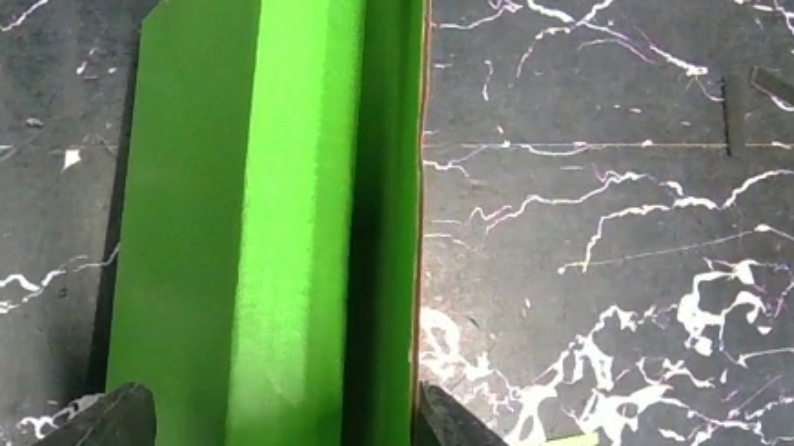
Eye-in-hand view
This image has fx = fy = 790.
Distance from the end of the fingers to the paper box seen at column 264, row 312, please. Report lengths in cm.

1.7

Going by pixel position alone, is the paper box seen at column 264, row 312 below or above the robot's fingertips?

above

